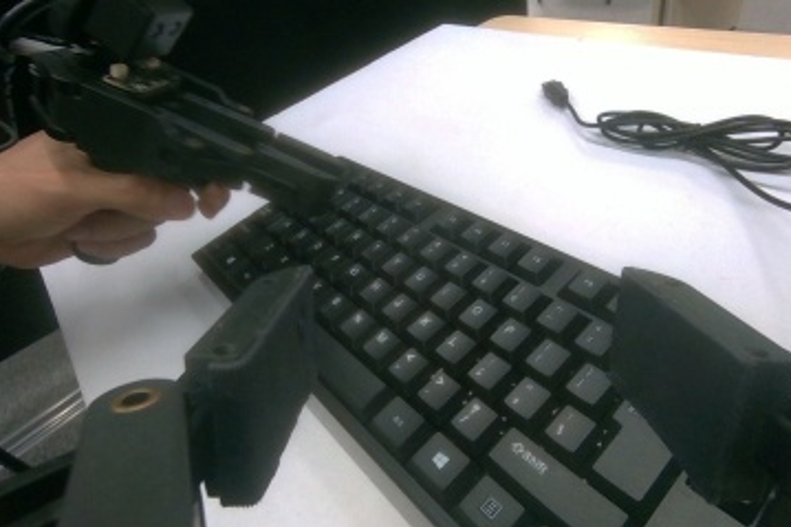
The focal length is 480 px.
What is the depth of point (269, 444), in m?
0.076
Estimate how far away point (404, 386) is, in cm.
19.7
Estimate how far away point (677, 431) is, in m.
0.081
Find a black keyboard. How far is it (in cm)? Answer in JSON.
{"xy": [463, 314], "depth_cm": 21.4}
